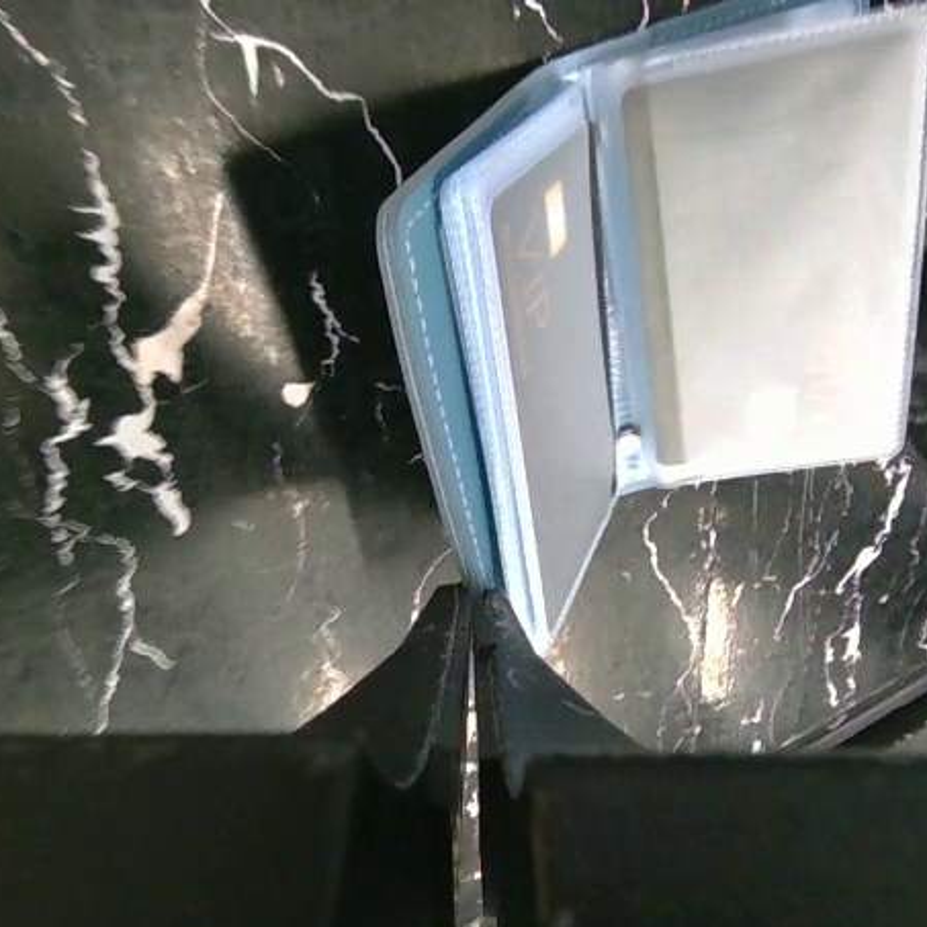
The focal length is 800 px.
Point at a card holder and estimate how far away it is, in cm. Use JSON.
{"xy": [651, 271], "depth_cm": 16.4}
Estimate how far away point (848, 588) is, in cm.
28.9
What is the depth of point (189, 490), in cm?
15.6
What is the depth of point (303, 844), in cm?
3.1
